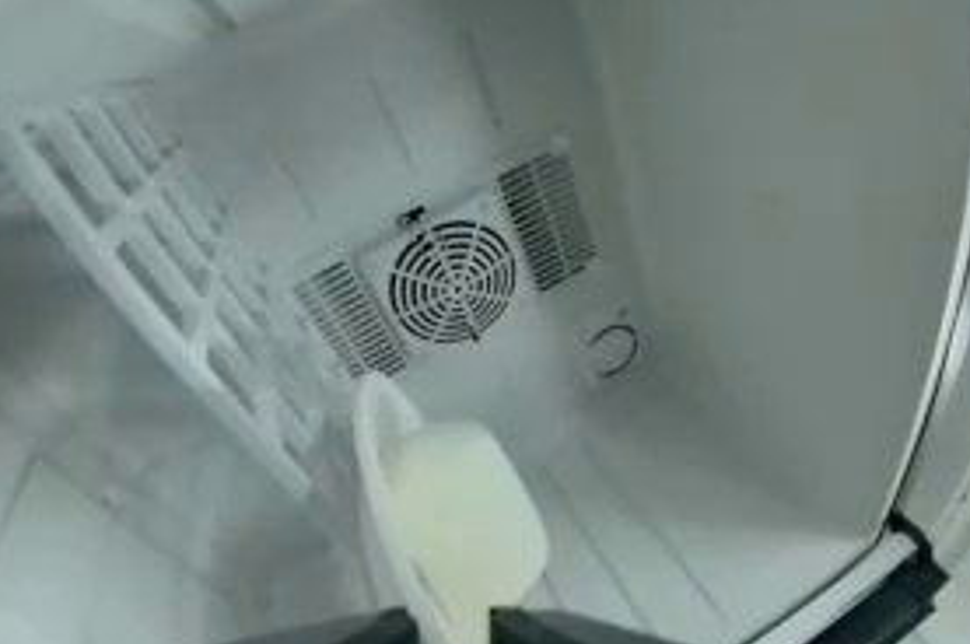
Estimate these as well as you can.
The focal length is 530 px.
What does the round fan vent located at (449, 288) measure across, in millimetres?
Around 76 millimetres.
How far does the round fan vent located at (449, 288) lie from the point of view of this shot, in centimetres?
Around 31.3 centimetres.
